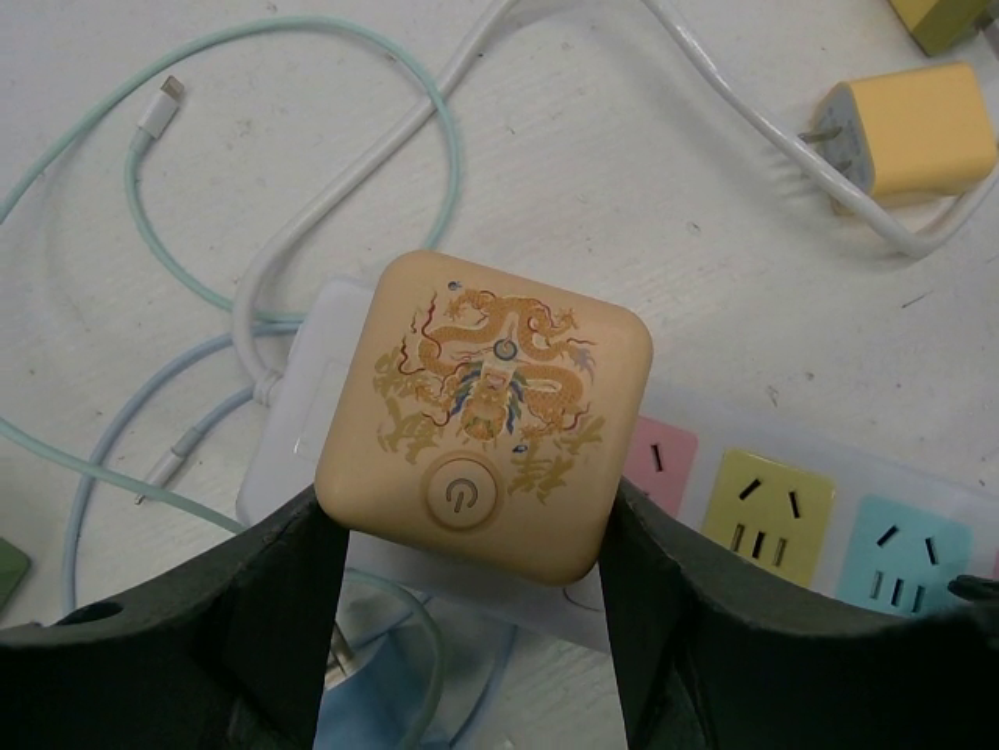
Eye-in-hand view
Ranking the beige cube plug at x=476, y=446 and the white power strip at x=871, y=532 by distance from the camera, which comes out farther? The white power strip
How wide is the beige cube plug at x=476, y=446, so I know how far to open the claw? Roughly 2 inches
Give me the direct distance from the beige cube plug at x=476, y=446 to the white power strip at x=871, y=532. Roughly 5 inches
